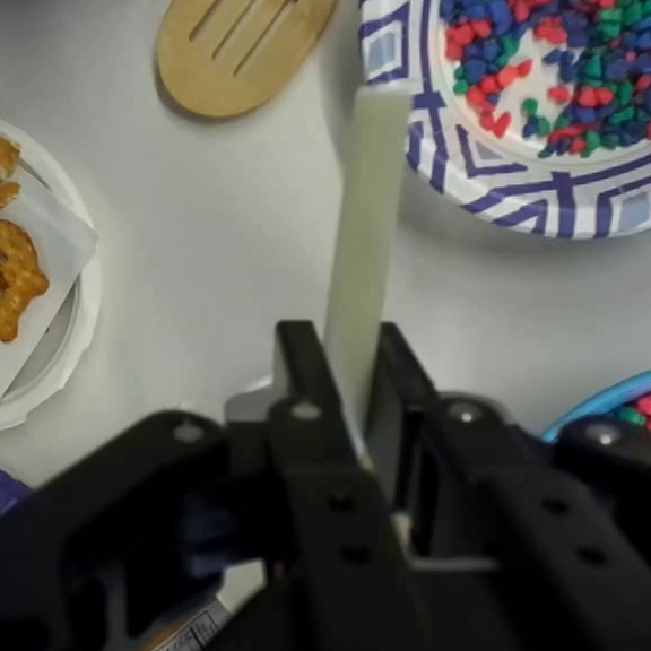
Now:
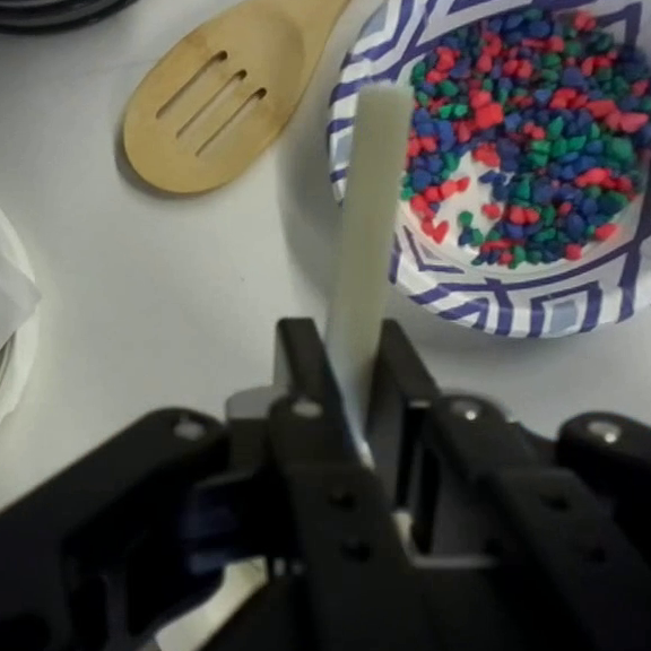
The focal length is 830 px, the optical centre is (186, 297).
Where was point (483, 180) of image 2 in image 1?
[547, 60]
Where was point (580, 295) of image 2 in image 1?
out of view
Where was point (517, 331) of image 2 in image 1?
[581, 233]
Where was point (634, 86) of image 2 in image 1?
out of view
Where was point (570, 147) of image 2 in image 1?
[646, 11]
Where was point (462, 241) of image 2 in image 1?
[527, 132]
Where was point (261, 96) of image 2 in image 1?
[295, 0]
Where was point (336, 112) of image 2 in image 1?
[366, 13]
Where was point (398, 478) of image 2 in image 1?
on the gripper
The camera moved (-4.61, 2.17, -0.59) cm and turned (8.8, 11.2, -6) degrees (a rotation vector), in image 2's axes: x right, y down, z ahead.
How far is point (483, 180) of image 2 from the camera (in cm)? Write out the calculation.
Match in image 1: (547, 60)
Lens distortion: small
With the camera's turn undone = (547, 60) rotated by (-8.8, -11.2, 6) degrees = (374, 231)
Shift in x = 374 - 483 = -109 px
Pixels from centre = 374 - 186 = 188 px
Depth = (focal length × move right - pixels from centre × move ahead) / shift = (830 × (-4.61) - 188 × (-0.59)) / (-109) = (-3826.3 - (-110.92)) / (-109) = -3715.38 / (-109) = 34.1 cm
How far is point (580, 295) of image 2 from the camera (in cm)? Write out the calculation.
Match in image 1: out of view, so can't triangulate
Depth ≈ 30.9 cm
